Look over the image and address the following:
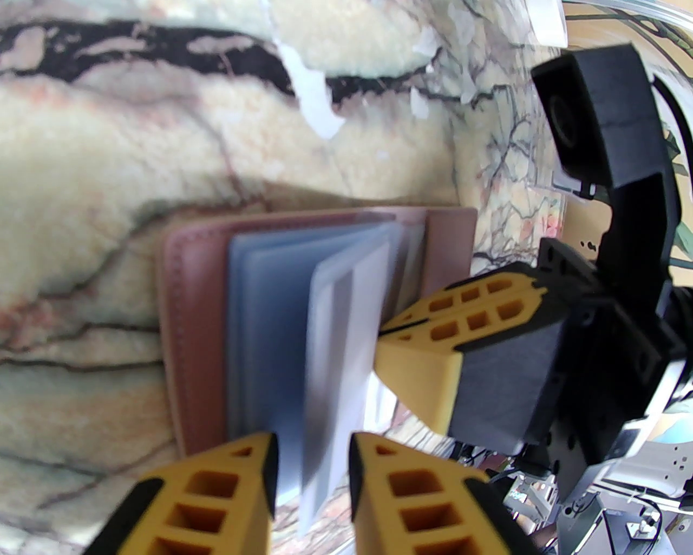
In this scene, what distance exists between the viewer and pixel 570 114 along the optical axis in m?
0.080

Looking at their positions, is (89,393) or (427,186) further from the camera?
(427,186)

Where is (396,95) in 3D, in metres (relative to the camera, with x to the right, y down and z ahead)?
(0.029, -0.059, 0.113)

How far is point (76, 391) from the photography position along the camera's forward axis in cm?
6.1

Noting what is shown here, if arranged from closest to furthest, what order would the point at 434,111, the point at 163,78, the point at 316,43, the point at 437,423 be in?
the point at 163,78 < the point at 316,43 < the point at 437,423 < the point at 434,111

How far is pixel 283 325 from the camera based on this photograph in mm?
88

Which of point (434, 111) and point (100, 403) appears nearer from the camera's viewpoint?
point (100, 403)

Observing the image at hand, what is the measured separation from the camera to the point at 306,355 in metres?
0.096

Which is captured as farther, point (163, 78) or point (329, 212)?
point (329, 212)

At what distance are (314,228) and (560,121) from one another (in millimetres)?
91

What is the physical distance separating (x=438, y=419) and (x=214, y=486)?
0.073m

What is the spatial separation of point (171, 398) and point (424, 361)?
0.240 feet

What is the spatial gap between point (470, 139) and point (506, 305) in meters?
0.101

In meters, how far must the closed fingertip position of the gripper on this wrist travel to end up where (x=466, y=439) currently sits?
0.061

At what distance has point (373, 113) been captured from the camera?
10.6 cm

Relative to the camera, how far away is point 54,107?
46 mm

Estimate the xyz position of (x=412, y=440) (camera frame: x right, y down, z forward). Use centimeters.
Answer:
(6.7, 11.6, 21.7)

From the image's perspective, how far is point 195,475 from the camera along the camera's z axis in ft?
0.214

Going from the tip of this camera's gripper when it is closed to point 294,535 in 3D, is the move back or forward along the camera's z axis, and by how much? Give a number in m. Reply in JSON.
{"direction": "forward", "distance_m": 0.051}

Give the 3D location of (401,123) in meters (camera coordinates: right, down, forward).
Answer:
(0.031, -0.051, 0.119)

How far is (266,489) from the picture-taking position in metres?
0.069

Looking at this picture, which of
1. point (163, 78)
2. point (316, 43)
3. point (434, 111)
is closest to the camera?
point (163, 78)

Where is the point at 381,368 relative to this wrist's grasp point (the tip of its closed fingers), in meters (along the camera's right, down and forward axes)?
(0.029, -0.010, 0.032)

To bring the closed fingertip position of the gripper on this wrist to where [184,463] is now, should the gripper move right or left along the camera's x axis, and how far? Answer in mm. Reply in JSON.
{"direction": "left", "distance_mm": 24}

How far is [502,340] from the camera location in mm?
91

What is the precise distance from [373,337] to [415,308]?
0.081 feet
